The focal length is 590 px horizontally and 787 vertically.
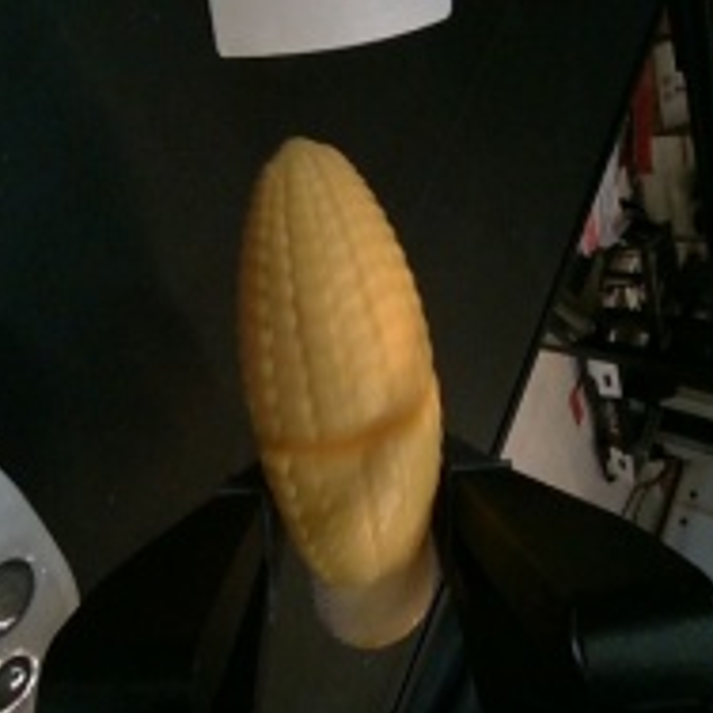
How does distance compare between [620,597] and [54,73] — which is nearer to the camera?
[620,597]

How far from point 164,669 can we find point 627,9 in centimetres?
39.3

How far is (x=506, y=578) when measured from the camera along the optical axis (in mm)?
94

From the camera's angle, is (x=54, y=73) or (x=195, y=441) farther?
(x=195, y=441)

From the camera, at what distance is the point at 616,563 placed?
8.1 centimetres

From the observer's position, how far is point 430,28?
0.759 feet

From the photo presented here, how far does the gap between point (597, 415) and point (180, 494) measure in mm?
2256

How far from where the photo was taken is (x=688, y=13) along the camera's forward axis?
406mm

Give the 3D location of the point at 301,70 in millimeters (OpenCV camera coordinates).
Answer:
(-18, -68, 187)

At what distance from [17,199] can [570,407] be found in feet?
6.95

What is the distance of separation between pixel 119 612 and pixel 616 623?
64 mm

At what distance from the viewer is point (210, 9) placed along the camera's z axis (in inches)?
6.36

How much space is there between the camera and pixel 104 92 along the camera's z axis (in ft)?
0.47

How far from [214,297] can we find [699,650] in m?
0.14

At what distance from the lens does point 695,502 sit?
2.79 m

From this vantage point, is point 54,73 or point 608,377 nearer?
point 54,73

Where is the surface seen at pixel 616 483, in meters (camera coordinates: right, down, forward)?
(1.073, 0.394, 2.473)

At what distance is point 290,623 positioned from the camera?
21.7 centimetres

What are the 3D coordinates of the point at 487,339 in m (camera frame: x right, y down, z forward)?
(0.064, -0.006, 0.292)

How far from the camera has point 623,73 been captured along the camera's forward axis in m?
0.37

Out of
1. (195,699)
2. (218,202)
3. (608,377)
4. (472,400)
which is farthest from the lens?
(608,377)

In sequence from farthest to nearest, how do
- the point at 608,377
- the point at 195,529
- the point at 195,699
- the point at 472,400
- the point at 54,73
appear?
the point at 608,377 > the point at 472,400 > the point at 54,73 > the point at 195,529 > the point at 195,699
